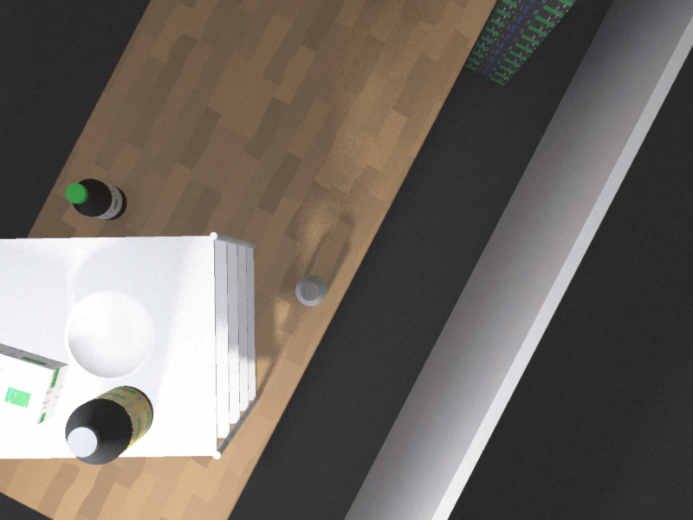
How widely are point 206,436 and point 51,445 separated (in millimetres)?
187

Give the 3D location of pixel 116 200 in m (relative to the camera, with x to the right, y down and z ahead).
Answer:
(-0.377, -0.097, 1.747)

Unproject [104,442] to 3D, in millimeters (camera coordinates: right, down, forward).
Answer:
(-250, 189, 1102)

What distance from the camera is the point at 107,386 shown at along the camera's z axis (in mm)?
1281

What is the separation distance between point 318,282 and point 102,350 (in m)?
0.503

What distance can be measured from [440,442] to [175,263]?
28.68 inches

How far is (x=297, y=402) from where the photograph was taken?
2.651 metres

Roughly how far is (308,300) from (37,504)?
0.607 meters

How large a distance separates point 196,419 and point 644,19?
47.78 inches

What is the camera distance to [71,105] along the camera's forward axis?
2658 millimetres

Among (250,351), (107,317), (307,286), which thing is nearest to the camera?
(107,317)

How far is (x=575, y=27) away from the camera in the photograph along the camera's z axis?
8.721 feet

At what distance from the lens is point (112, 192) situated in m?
1.721

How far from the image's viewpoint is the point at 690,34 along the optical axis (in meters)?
1.567

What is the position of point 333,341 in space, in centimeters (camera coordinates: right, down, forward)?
(-3.1, 20.4, 265.2)

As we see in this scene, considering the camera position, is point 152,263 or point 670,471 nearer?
point 152,263

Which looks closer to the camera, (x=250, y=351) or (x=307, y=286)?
(x=307, y=286)

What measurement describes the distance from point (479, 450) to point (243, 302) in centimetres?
43.3

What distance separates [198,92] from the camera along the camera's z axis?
72.13 inches

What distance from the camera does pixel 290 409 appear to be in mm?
2650

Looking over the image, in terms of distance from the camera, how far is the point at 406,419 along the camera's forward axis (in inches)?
96.41

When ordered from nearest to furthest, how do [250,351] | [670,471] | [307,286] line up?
[307,286] → [250,351] → [670,471]

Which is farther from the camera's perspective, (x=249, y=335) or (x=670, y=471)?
(x=670, y=471)
